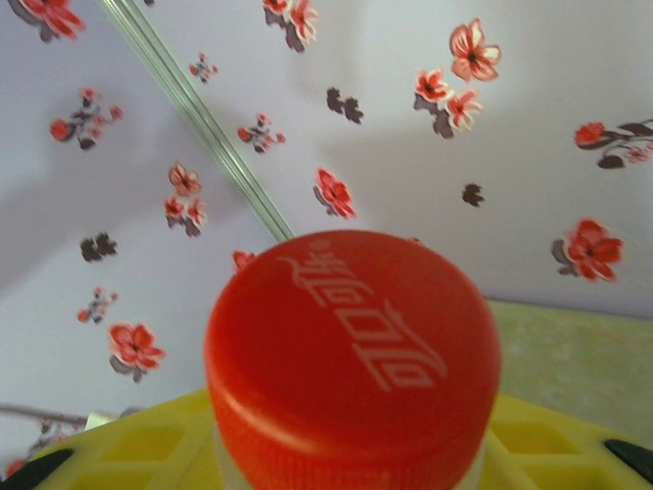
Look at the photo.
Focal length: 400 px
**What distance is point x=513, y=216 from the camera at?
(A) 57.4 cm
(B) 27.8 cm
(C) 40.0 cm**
(A) 57.4 cm

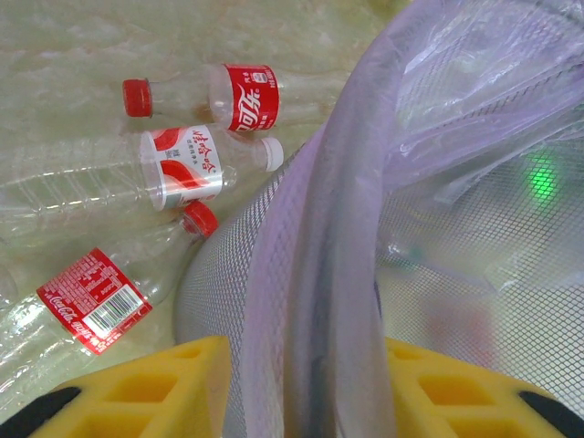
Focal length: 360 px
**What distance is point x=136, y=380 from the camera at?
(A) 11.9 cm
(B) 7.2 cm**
(B) 7.2 cm

